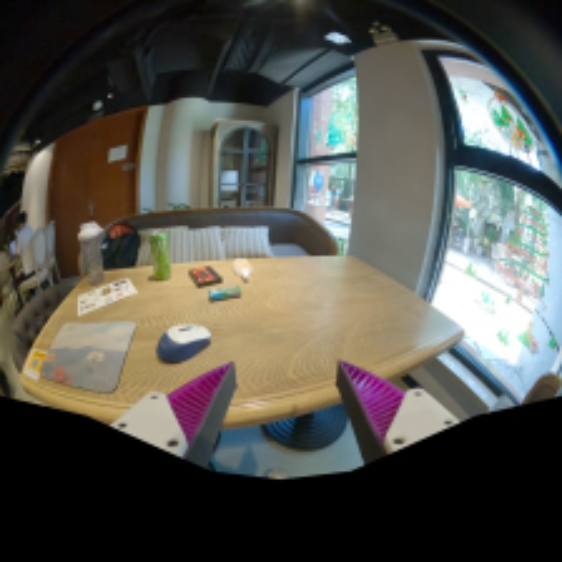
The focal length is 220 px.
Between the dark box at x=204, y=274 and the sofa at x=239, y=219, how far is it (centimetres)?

112.5

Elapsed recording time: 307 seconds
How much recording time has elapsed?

The elapsed recording time is 307 seconds.

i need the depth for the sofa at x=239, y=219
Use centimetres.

167.4

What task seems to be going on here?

Probably handling items on a table with a gripper

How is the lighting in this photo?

Bright daylight comes through the windows on the right, while the ceiling is dark.

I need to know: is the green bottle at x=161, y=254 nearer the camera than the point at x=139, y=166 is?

yes

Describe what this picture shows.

A fisheye view of a wooden table by large windows, with a computer mouse, a mat and several small items on it, and two gripper fingers in front.

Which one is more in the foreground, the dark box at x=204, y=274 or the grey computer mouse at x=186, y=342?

grey computer mouse

